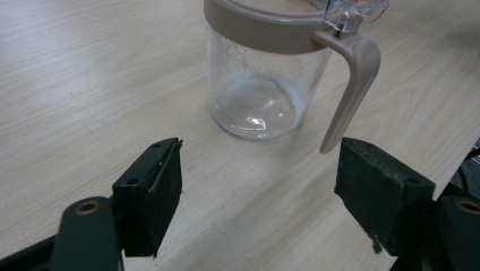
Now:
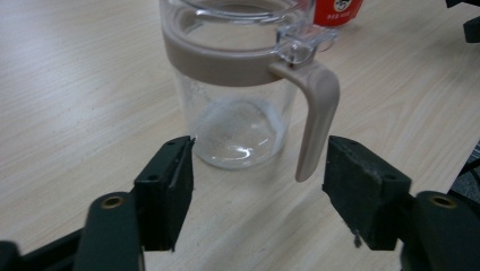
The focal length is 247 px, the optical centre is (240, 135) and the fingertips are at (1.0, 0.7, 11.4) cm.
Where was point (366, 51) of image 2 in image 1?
[382, 36]
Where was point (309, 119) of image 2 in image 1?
[348, 89]
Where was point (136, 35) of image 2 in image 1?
[150, 2]
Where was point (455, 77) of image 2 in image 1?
[466, 68]
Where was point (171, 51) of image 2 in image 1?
[210, 9]
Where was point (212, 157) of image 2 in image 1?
[233, 126]
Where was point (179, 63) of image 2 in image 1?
[219, 25]
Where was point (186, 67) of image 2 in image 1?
[227, 29]
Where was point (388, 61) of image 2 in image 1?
[403, 48]
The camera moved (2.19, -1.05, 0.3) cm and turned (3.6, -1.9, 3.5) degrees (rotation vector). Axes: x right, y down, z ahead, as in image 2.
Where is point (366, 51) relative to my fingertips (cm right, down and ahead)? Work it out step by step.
In image 1: (382, 36)
Lens distortion: small
With the camera's turn undone = (382, 36) rotated by (-3.6, 1.9, -3.5) degrees = (384, 43)
Parallax in x = 384 − 366 = 18 px
Pixels from centre = 384 − 240 = 144 px
Depth = (focal length × move right − pixels from centre × move ahead) ÷ parallax = (247 × 2.19 − 144 × 0.3) ÷ 18 = (540.93 − 43.2) ÷ 18 = 497.73 ÷ 18 = 27.7 cm
Right of the camera ≈ 14.3 cm
Down from the camera ≈ -9.6 cm
Offset = (right, down, depth) − fingertips = (14.3, -9.6, 27.7) − (1.0, 0.7, 11.4) = (13.3, -10.3, 16.3) cm
Would the fingertips close on that exact spot? no
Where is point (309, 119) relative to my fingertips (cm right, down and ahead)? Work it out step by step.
In image 1: (348, 89)
Lens distortion: small
With the camera's turn undone = (348, 89) rotated by (-3.6, 1.9, -3.5) degrees = (354, 98)
Parallax in x = 354 − 309 = 45 px
Pixels from centre = 354 − 240 = 114 px
Depth = (focal length × move right − pixels from centre × move ahead) ÷ parallax = (247 × 2.19 − 114 × 0.3) ÷ 45 = (540.93 − 34.2) ÷ 45 = 506.73 ÷ 45 = 11.3 cm
Right of the camera = (x − centre x) × depth ÷ focal length = (309 − 240) × 11.3 ÷ 247 = 3.2 cm
Down from the camera = (y − centre y) × depth ÷ focal length = (119 − 135) × 11.3 ÷ 247 = -0.7 cm
Offset = (right, down, depth) − fingertips = (3.2, -0.7, 11.3) − (1.0, 0.7, 11.4) = (2.2, -1.4, -0.1) cm
Would the fingertips close on that exact spot? maybe
